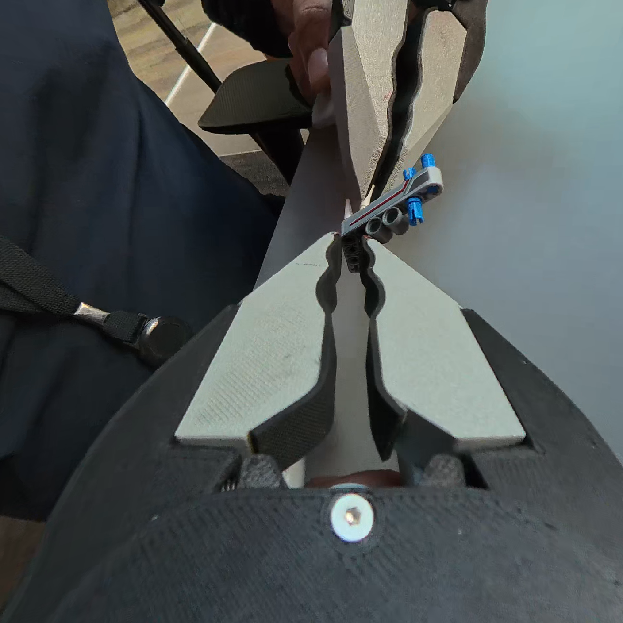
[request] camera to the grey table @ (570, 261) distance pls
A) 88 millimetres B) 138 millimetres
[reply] B) 138 millimetres
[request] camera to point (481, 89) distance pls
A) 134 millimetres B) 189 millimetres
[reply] B) 189 millimetres
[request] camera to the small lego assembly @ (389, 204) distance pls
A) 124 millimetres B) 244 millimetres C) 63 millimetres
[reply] A) 124 millimetres
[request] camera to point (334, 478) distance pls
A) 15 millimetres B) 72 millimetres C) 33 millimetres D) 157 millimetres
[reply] D) 157 millimetres
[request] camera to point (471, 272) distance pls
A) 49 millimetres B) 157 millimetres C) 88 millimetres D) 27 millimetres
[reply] B) 157 millimetres
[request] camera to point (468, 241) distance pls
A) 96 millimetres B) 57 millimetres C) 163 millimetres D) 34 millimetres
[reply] C) 163 millimetres
